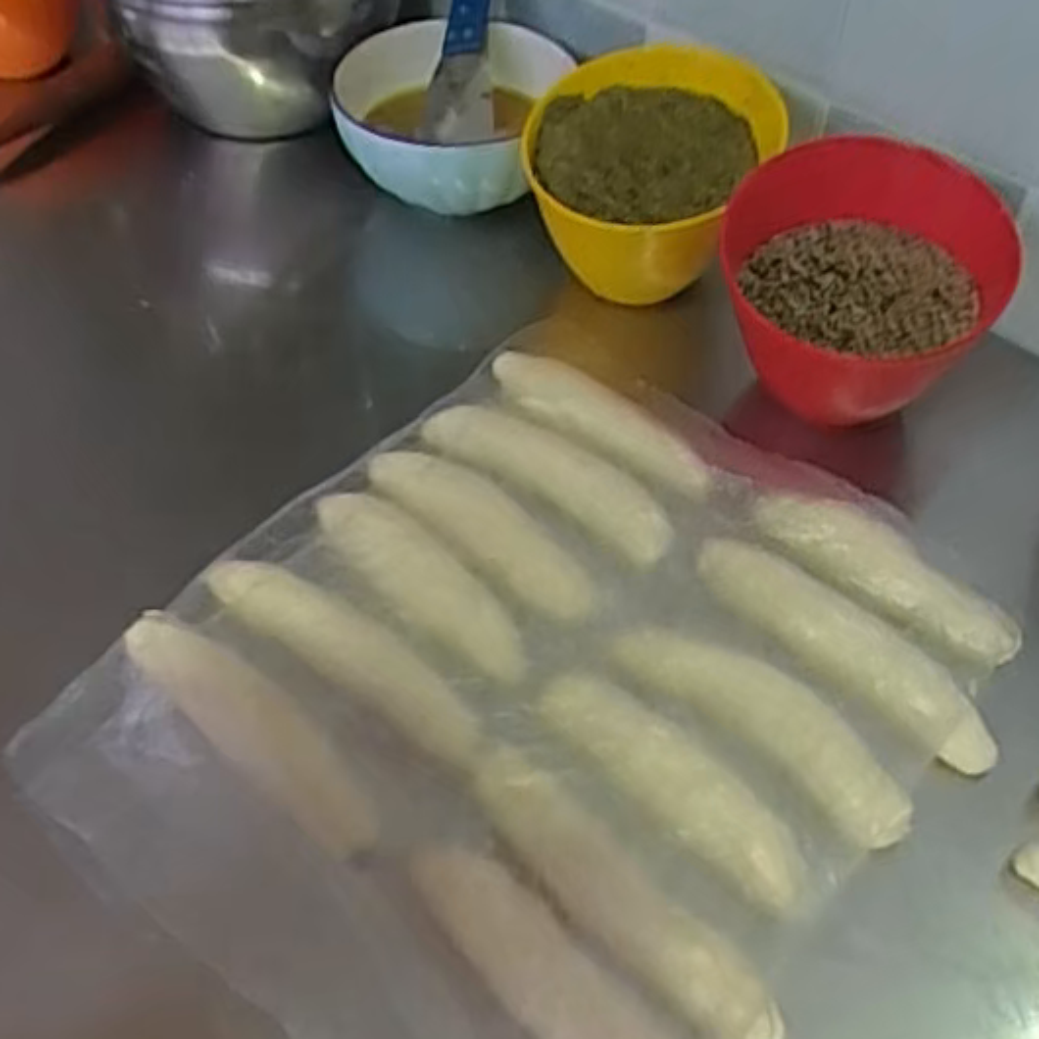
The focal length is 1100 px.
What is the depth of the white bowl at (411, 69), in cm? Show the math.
Edge pixels: (334, 70), (573, 69)
Real span ~ 17.6 cm
Apparent span = sqrt((573 - 334)**2 + (70 - 69)**2) = 239 px
Distance = focal length * real span / apparent span = 1100 * 17.6 / 239 = 81.0 cm
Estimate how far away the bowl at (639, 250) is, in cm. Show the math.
Edge pixels: (520, 146), (787, 146)
Real span ~ 18.2 cm
Apparent span = 787 - 520 = 267 px
Distance = focal length * real span / apparent span = 1100 * 18.2 / 267 = 75.0 cm
